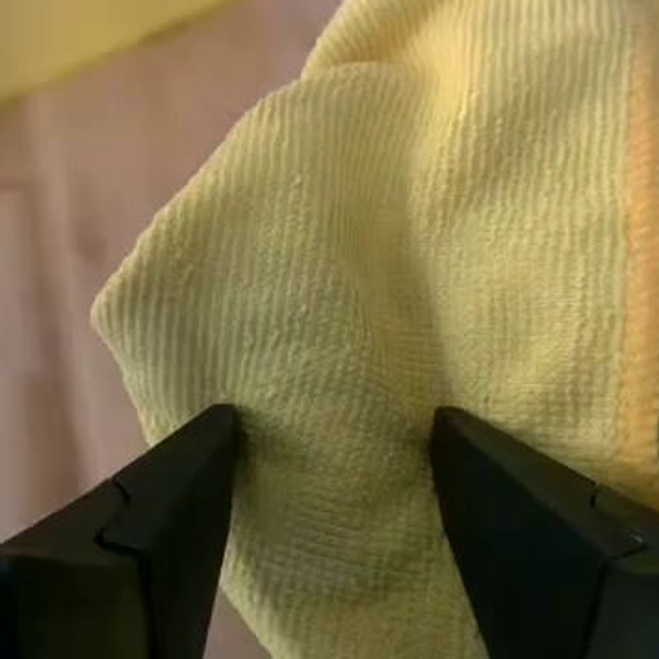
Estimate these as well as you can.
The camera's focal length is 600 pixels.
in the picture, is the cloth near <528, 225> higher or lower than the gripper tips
higher
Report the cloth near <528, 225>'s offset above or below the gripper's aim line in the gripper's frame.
3.7 cm up
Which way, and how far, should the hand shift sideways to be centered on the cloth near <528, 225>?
3.2 cm right
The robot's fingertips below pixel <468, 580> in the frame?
no
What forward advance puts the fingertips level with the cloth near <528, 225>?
1.1 cm
